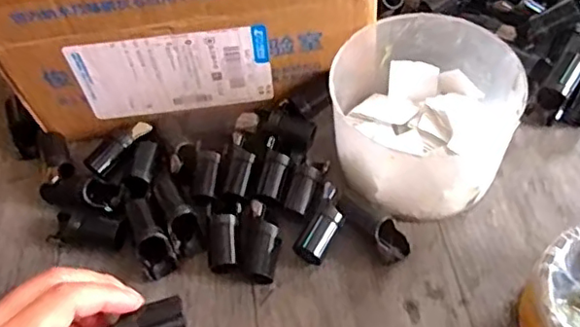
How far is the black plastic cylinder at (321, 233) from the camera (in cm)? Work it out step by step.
Edge pixels: (334, 203), (303, 260)
Real size: about 4.2 cm
Size in the image = sqrt((334 - 303)^2 + (260 - 203)^2) = 65 px
Focal length: about 590 px
Depth = focal length * real size / size in the image = 590 * 4.2 / 65 = 38.1 cm
